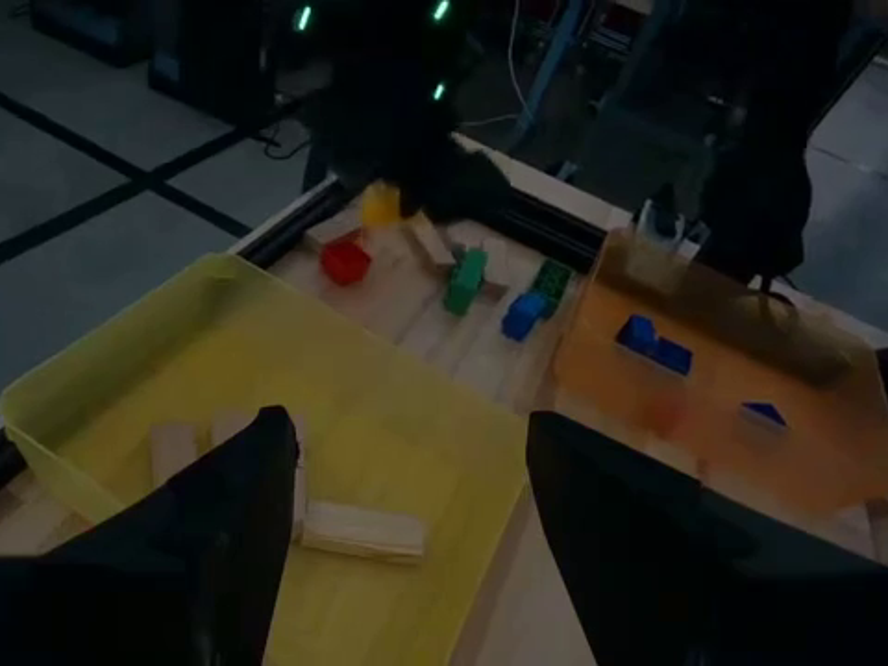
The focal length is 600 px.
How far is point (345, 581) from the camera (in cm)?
34.3
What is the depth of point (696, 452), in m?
0.475
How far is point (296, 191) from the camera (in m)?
2.191
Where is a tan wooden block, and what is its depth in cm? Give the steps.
Pixel: (348, 530)
Edges: (361, 556), (368, 512)
Size in pixels = sqrt((368 - 361)^2 + (556 - 512)^2) = 45 px
Actual size: about 2.5 cm
Distance = focal length * actual size / size in pixels = 600 * 2.5 / 45 = 33.3 cm
